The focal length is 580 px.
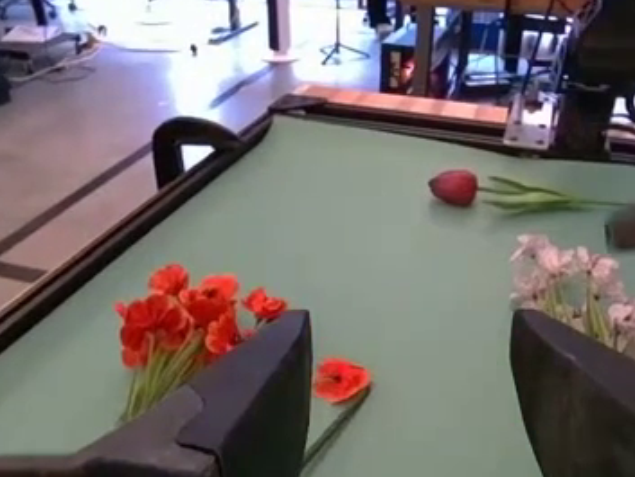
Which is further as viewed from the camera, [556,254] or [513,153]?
[513,153]

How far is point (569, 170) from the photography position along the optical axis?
23.96 inches

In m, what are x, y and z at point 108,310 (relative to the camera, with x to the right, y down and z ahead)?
(-0.153, 0.053, 0.440)

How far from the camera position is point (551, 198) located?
0.55m

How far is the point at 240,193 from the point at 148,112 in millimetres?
2827

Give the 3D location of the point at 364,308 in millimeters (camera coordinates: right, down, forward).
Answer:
(36, 52, 436)

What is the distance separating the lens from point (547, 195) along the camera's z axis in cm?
55.3

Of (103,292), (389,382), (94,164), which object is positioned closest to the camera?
(389,382)

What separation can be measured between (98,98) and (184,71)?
2.013 ft

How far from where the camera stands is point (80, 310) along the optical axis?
1.445 feet

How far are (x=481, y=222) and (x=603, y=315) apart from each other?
180mm

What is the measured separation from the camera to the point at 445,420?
34.2 centimetres

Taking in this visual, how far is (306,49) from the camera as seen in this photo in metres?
4.08

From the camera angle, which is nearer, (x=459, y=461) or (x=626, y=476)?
(x=626, y=476)

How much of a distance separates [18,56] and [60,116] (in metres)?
0.99

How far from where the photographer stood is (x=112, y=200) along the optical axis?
7.742 ft

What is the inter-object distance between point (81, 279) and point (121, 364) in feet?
0.33

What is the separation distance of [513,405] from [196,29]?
459.1cm

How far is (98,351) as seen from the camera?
40.3 centimetres

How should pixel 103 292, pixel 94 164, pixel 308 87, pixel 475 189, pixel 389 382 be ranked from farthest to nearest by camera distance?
pixel 94 164, pixel 308 87, pixel 475 189, pixel 103 292, pixel 389 382

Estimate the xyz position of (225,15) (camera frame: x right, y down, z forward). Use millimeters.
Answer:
(-710, -1750, 4616)

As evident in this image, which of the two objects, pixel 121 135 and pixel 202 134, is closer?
pixel 202 134

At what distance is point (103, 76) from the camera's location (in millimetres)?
3747
